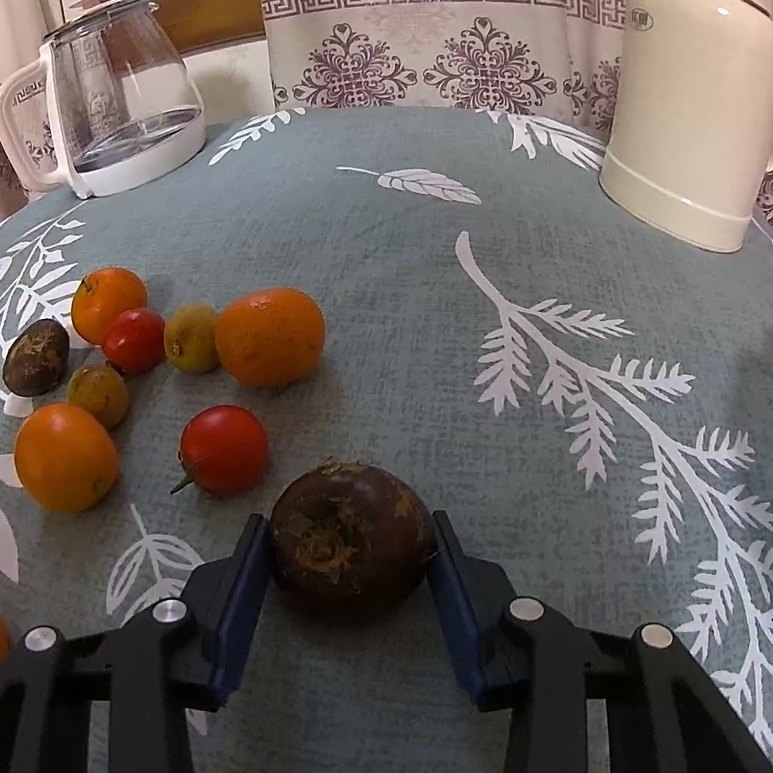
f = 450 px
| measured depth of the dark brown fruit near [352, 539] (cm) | 10.0 |
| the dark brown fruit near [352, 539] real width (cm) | 3.9 |
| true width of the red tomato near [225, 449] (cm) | 2.9 |
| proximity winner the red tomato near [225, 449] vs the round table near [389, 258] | red tomato |
